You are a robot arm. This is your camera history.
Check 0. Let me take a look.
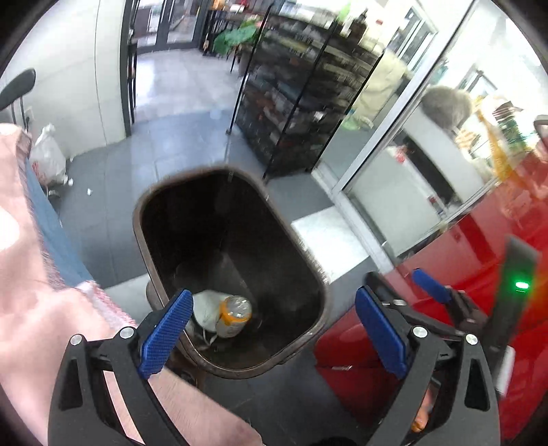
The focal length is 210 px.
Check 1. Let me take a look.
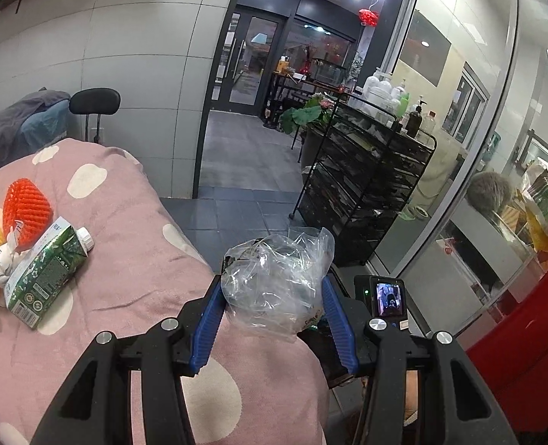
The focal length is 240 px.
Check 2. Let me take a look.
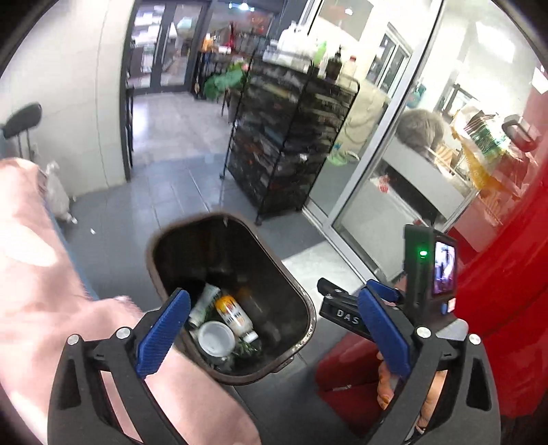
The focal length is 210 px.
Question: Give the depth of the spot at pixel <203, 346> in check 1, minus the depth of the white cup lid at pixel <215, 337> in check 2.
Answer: -38.6 cm

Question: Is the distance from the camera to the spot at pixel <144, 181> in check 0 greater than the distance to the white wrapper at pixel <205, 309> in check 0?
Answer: Yes

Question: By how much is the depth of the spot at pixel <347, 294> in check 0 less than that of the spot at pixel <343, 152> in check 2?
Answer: 123.1 cm

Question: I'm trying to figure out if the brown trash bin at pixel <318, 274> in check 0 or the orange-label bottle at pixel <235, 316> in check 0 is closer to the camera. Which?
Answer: The brown trash bin

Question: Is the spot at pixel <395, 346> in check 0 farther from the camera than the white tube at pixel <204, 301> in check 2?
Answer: No

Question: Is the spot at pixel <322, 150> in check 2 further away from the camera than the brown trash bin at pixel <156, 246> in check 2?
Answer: Yes

